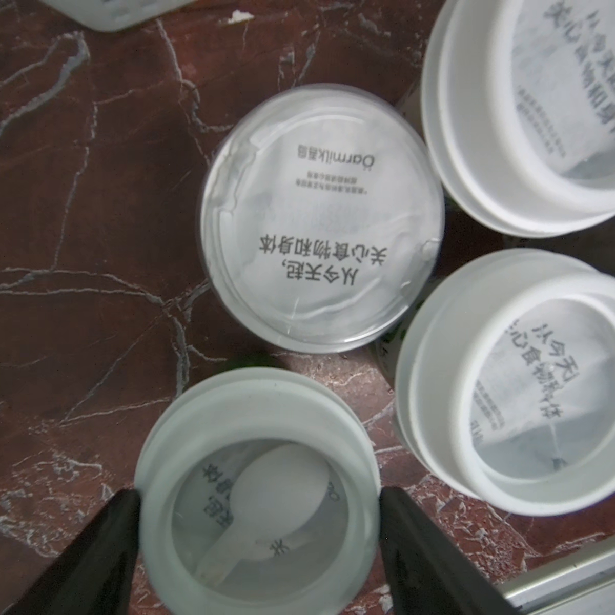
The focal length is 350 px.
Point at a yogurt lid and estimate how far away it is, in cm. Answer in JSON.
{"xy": [321, 199], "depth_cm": 10.2}
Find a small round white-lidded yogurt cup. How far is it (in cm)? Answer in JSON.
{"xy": [533, 370], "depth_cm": 10.1}
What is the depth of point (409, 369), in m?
0.10
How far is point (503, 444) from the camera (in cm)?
10.3
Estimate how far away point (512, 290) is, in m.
0.09
